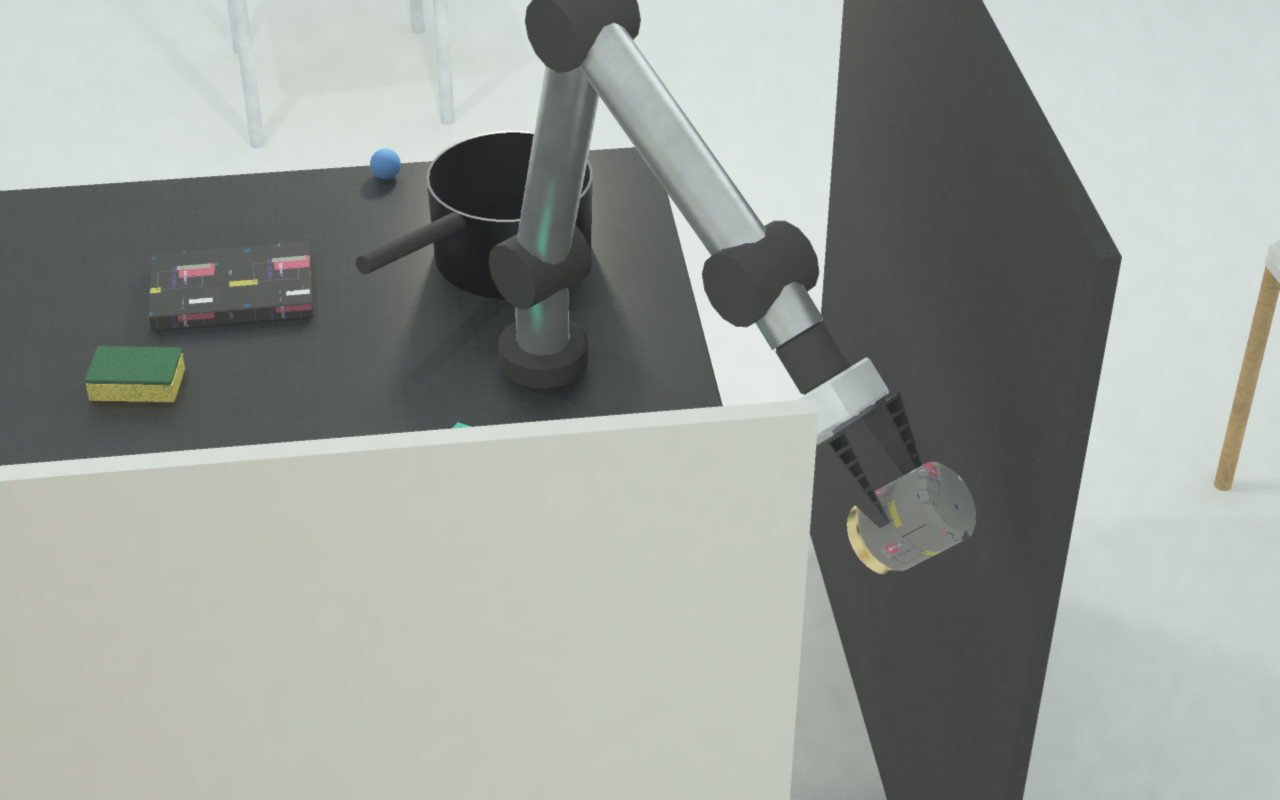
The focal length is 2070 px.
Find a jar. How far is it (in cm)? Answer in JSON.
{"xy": [915, 519], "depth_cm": 195.7}
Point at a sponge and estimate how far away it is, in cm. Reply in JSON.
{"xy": [135, 374], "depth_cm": 232.2}
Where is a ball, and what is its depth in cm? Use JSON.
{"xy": [385, 163], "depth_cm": 266.3}
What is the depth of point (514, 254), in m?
2.25
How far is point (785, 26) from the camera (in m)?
4.46
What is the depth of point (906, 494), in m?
1.97
